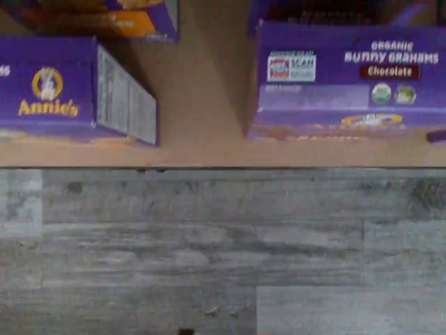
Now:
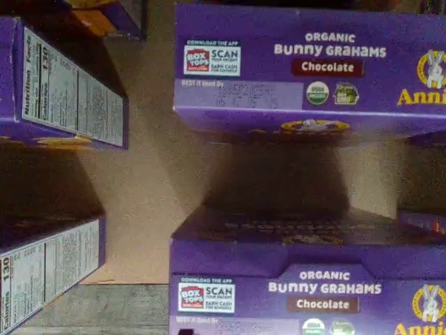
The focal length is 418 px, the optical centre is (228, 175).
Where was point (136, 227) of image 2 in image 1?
[187, 115]
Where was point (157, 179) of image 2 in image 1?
[205, 71]
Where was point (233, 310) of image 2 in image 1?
[313, 81]
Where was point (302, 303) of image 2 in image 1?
[371, 73]
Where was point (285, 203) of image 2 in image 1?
hidden
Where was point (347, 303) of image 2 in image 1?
[410, 73]
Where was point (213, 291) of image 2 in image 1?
[296, 64]
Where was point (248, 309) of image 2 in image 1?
[326, 79]
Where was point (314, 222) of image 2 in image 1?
hidden
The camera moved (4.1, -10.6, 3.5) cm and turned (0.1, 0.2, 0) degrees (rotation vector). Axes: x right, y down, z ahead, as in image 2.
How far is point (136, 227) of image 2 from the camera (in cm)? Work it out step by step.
Same point in image 1: (187, 115)
Lens distortion: small
Corrected for the turn = (187, 115) rotated by (-0.1, -0.2, 0) degrees = (186, 116)
Disparity in y = 116 - 227 = -111 px
Pixels from centre = 116 - 175 = -59 px
Depth = (focal length * move down - pixels from centre * move ahead) / disparity = (418 * (-10.6) - (-59) * 3.5) / (-111) = (-4430.8 - (-206.5)) / (-111) = -4224.3 / (-111) = 38.1 cm
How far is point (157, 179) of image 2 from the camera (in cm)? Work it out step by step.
Same point in image 1: (205, 71)
Lens distortion: small
Corrected for the turn = (205, 71) rotated by (-0.1, -0.2, 0) degrees = (204, 72)
Disparity in y = 72 - 179 = -107 px
Pixels from centre = 72 - 175 = -103 px
Depth = (focal length * move down - pixels from centre * move ahead) / disparity = (418 * (-10.6) - (-103) * 3.5) / (-107) = (-4430.8 - (-360.5)) / (-107) = -4070.3 / (-107) = 38.0 cm
